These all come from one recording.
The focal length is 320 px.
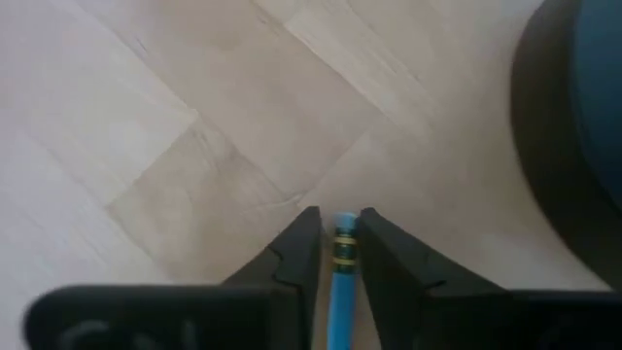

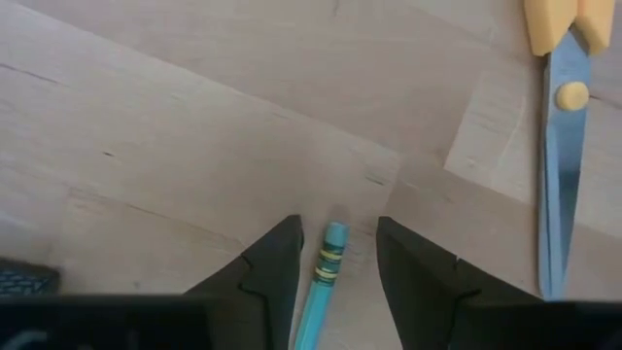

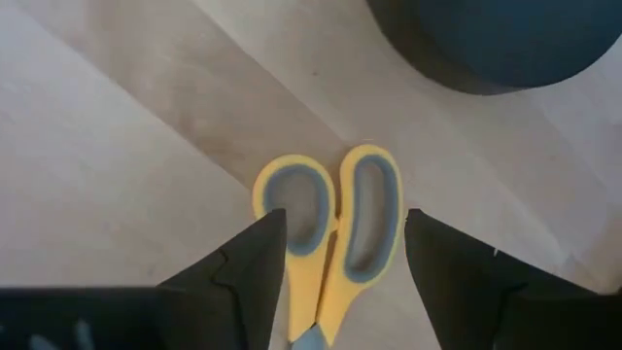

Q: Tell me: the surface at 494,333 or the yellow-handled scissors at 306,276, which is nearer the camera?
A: The surface at 494,333.
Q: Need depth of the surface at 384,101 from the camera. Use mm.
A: 161 millimeters.
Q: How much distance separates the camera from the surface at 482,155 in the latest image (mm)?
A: 179 millimeters.
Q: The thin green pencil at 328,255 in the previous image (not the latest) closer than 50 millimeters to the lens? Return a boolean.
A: False
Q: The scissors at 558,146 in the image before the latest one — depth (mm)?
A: 110 millimeters.
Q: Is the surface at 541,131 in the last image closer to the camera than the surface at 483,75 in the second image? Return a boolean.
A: False
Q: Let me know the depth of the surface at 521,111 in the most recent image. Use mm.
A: 183 millimeters.
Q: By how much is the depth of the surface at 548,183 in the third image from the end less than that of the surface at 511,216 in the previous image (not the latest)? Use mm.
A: 22 millimeters.
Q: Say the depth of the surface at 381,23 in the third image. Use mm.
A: 156 millimeters.
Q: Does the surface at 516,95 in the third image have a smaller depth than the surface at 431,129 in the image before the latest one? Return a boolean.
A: False
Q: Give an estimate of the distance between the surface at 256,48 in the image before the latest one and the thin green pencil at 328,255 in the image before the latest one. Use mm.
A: 71 millimeters.
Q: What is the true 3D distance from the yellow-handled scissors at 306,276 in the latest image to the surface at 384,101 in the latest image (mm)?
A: 94 millimeters.
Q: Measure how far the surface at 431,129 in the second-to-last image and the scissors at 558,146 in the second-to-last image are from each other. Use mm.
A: 45 millimeters.
